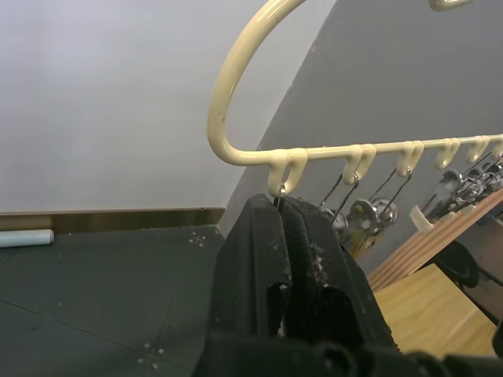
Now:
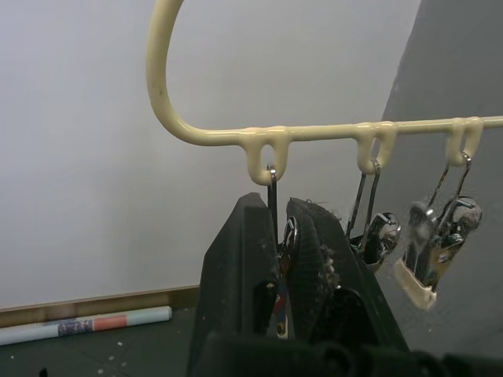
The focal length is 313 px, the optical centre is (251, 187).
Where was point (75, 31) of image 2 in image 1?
out of view
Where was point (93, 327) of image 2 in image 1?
out of view
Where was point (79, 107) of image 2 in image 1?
out of view
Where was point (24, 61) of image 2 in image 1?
out of view
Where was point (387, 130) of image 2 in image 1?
moved
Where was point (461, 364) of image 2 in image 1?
on the gripper
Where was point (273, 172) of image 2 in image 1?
moved
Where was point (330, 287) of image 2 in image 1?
on the gripper
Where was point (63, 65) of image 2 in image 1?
out of view
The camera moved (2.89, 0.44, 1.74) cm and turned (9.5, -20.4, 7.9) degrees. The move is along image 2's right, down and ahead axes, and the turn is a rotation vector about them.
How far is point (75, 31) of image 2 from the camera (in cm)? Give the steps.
Match in image 1: out of view, so can't triangulate
Estimated depth ≈ 48.8 cm
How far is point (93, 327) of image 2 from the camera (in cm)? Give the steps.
Match in image 1: out of view, so can't triangulate
Estimated depth ≈ 82.9 cm
